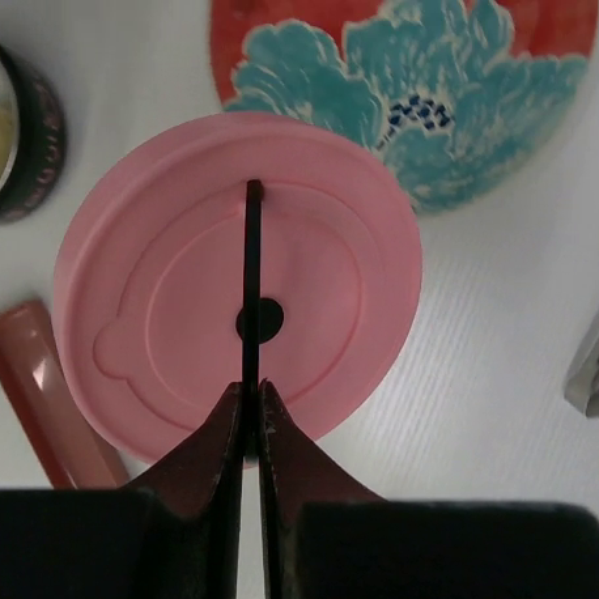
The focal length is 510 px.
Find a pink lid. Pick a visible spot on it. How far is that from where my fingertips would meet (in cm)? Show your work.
Where the fingertips would meet: pixel (249, 388), depth ≈ 14.9 cm
Pink lid: pixel (148, 281), depth ≈ 14.5 cm
Ahead = object depth − fingertip depth = 14.5 − 14.9 = -0.4 cm
Right of the fingertips ≈ -2.9 cm
Down from the fingertips ≈ -3.0 cm
Straight-line distance = √(ahead² + right² + down²) = √((-0.4)² + (-2.9)² + (-3.0)²) = 4.2 cm
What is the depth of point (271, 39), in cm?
30.5
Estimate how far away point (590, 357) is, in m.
0.327
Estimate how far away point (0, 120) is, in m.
0.324
